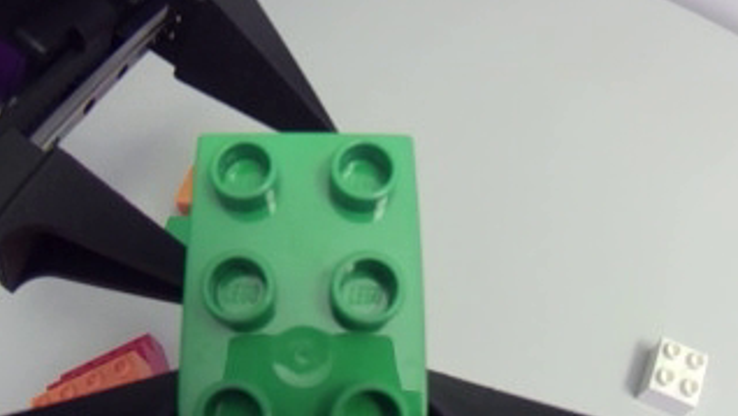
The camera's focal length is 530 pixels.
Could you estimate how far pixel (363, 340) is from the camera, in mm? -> Around 73 millimetres.
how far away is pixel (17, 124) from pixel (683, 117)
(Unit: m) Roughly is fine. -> Somewhere around 0.43 metres.
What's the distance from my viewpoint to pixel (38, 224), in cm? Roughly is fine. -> About 12 centimetres.
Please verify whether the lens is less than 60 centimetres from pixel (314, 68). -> yes
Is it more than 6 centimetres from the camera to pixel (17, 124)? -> yes
